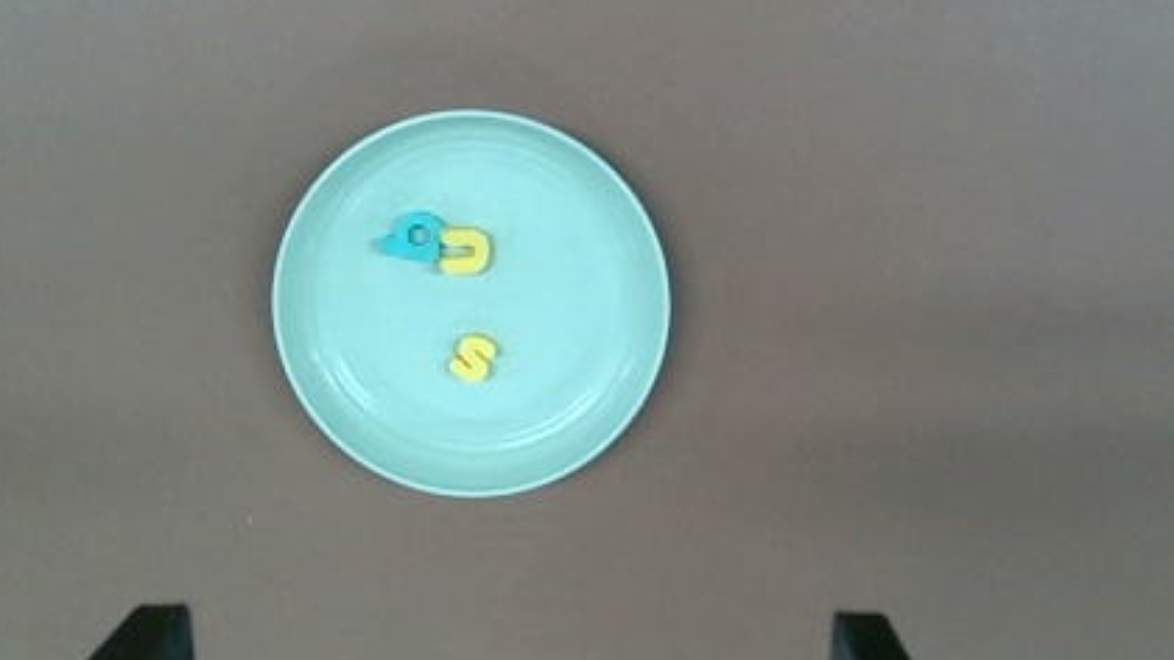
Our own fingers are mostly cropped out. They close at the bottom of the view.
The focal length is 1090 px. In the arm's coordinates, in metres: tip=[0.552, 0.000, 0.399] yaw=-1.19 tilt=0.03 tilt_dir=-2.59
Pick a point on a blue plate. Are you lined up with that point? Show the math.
Blue plate: at (571, 292)
Going straight down, the gripper lands at: (561, 244)
Gap right in the picture ≈ 0.005 m
Gap up in the picture ≈ -0.026 m
Picture right, in the arm's axes = (cos(yaw), sin(yaw)) = (cos(-1.19), sin(-1.19)) = (0.372, -0.928)
Picture up, in the arm's axes = (-sin(yaw), cos(yaw)) = (0.928, 0.372)
Move = gap right × picture right + gap up × picture up = 0.005 × (0.372, -0.928) + (-0.026) × (0.928, 0.372) = (-0.022, -0.014) m
Goal = tip + move = (0.552, 0.000) + (-0.022, -0.014) = (0.530, -0.014) m
Distance to move = √((-0.022)² + (-0.014)²) = 0.026 m
Lined up (within 0.02 m)? 0.026 ≥ 0.02, so no
